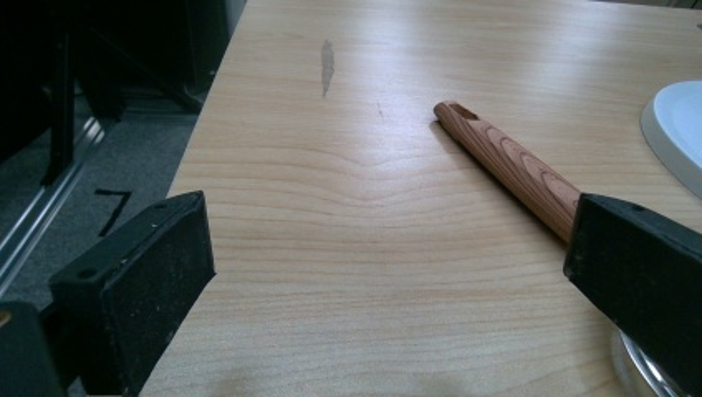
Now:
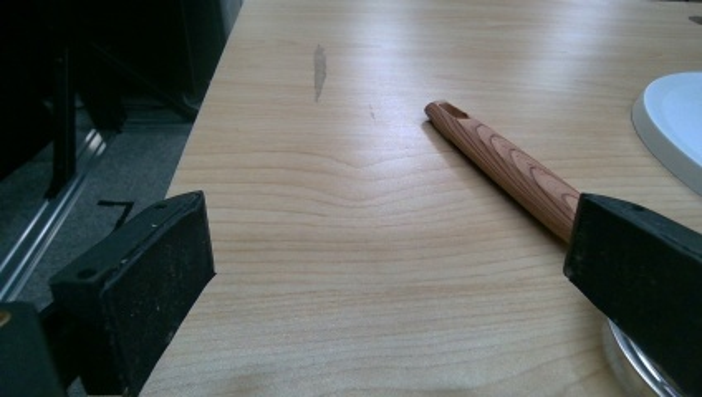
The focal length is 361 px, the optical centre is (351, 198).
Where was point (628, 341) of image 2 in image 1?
[636, 350]
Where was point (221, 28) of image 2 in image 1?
[225, 18]
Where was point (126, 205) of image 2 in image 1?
[123, 195]
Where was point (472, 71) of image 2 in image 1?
[481, 72]
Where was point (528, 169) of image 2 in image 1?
[539, 174]
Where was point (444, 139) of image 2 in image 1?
[453, 140]
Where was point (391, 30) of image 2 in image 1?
[400, 27]
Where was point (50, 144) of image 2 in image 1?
[47, 131]
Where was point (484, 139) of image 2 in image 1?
[494, 142]
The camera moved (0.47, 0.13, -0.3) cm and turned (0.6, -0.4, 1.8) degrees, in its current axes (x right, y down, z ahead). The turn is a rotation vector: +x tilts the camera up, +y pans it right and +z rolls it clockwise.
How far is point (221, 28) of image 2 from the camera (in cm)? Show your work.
Match in image 1: (225, 18)
Lens distortion: small
With the camera's turn undone = (225, 18) rotated by (-0.6, 0.4, -1.8) degrees = (223, 27)
Disparity in x = 223 − 221 = 2 px, too small to triangulate
Estimated depth ≈ 128.3 cm
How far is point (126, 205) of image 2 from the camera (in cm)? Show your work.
Match in image 1: (123, 195)
Lens distortion: small
With the camera's turn undone = (123, 195) rotated by (-0.6, 0.4, -1.8) degrees = (127, 206)
Disparity in x = 127 − 126 = 1 px, too small to triangulate
Estimated depth ≈ 99.2 cm
